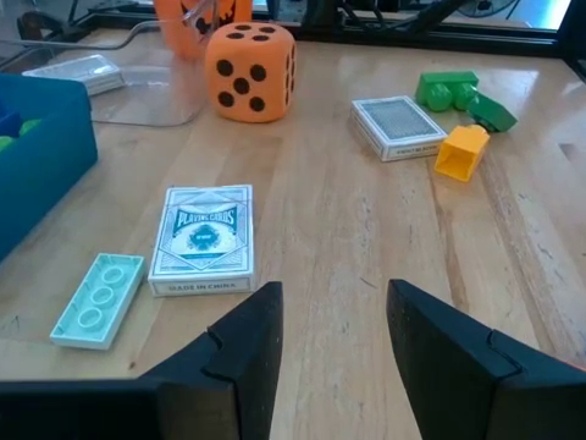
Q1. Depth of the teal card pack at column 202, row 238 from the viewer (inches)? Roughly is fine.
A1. 11 in

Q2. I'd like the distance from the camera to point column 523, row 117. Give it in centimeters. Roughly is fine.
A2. 44 cm

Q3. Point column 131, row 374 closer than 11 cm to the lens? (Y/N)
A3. N

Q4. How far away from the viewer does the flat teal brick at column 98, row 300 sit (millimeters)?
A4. 240 mm

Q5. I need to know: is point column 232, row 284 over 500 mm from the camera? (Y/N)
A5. N

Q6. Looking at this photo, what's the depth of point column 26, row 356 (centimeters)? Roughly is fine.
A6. 22 cm

